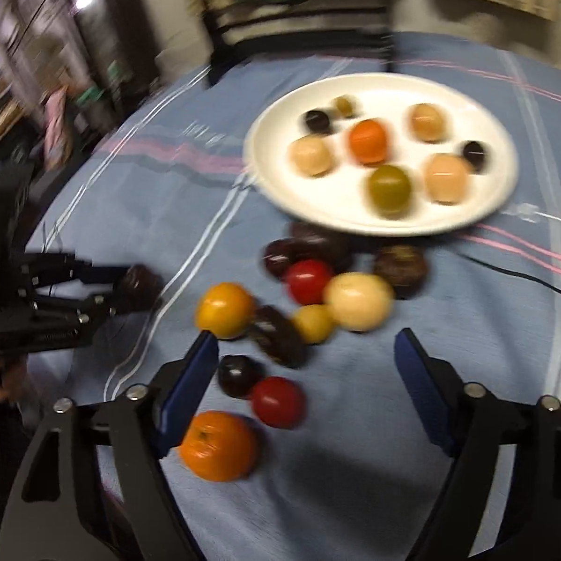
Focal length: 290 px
> the pale round fruit at pixel 358,299 how wide
In m, please. Format: JSON
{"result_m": 0.042}
> From the camera, how far is the red tomato at pixel 278,401, in m? Format: JSON
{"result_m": 0.147}
> So how far is the white plate at pixel 333,200 from the red tomato at pixel 278,401, in m? Format: JSON
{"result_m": 0.162}
> Let me know the depth of the small orange at pixel 218,450. In m, please. Format: JSON
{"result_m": 0.122}
